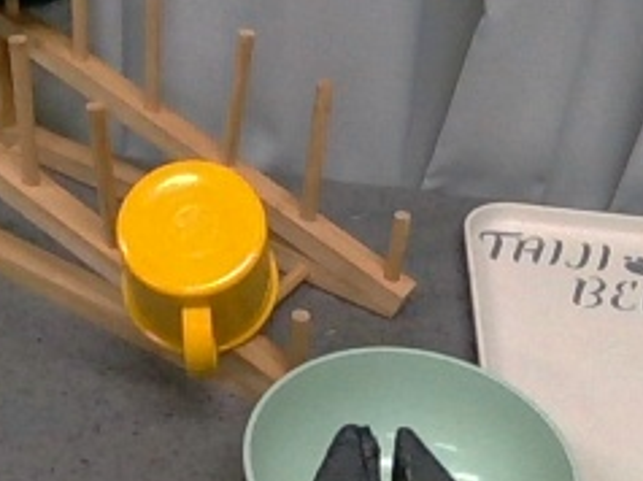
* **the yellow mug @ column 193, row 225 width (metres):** 0.065
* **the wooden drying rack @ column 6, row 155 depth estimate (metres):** 0.579
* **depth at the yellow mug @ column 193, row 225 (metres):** 0.476
